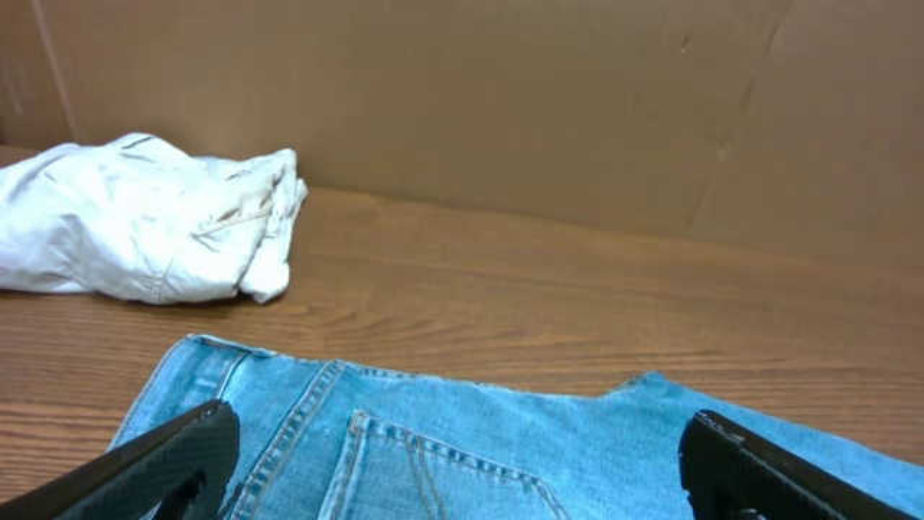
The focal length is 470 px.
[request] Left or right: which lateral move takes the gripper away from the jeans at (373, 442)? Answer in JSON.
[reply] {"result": "right"}
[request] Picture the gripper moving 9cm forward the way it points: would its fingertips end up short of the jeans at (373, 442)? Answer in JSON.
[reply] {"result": true}
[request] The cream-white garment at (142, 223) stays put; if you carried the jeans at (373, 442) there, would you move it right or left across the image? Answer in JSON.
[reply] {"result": "left"}
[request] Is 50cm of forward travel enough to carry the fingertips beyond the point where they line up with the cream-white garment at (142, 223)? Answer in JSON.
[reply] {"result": true}
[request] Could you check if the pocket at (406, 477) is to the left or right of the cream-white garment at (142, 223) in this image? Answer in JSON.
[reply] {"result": "right"}
